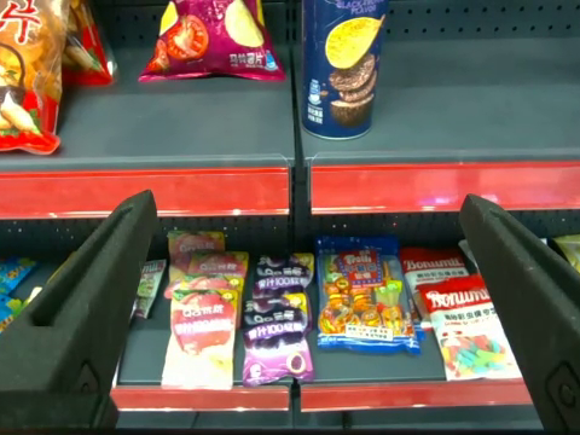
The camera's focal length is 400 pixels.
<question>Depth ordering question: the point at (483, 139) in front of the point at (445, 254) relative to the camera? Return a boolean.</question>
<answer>True</answer>
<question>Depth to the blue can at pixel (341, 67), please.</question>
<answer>0.312 meters.</answer>
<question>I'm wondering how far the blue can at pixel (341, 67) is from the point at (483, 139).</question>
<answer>0.141 meters.</answer>
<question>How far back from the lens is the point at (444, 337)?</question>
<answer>0.644 meters.</answer>
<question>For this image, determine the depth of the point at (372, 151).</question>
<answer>0.327 meters.</answer>
